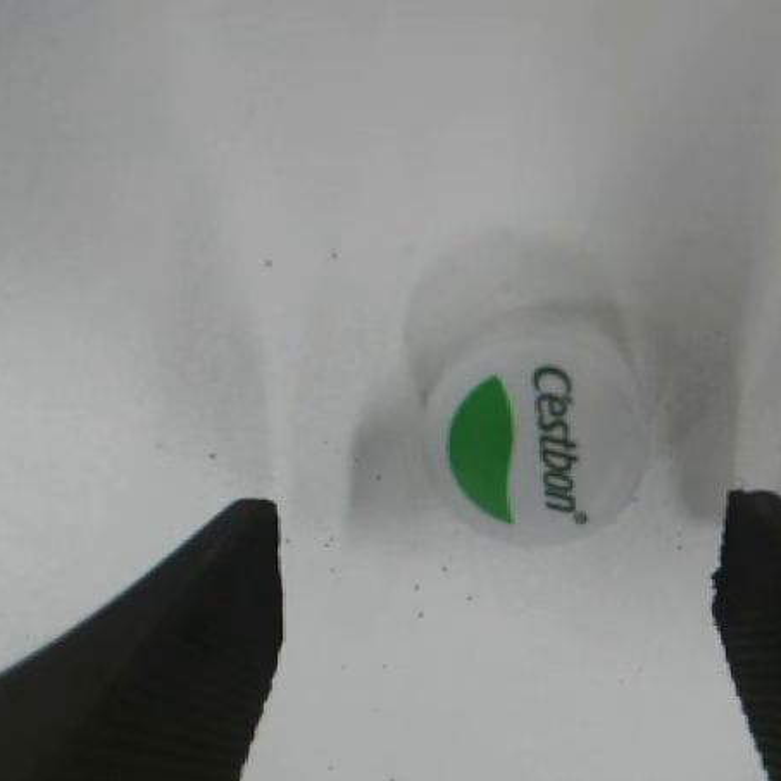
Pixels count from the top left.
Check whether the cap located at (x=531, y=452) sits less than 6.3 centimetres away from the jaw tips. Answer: yes
